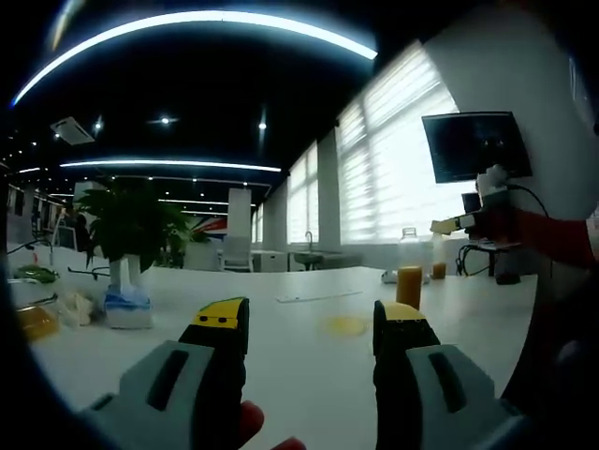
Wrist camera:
<question>Work out how far point (436, 94) is from the camera's viewpoint. (Unit: feet)</question>
<answer>3.8</answer>
<question>Looking at this photo, what's the depth of point (366, 367)? (Unit: feet)</question>
<answer>0.8</answer>
<question>please estimate depth for point (457, 240)
(Unit: feet)</question>
<answer>3.4</answer>
<question>Distance of point (328, 264) from camera < 10 feet? Answer yes or no.</question>
<answer>Yes.</answer>
<question>What's the depth to point (400, 60)? (Unit: feet)</question>
<answer>4.8</answer>
<question>Work out how far point (312, 198) is from the camera's viewpoint. (Unit: feet)</question>
<answer>11.4</answer>
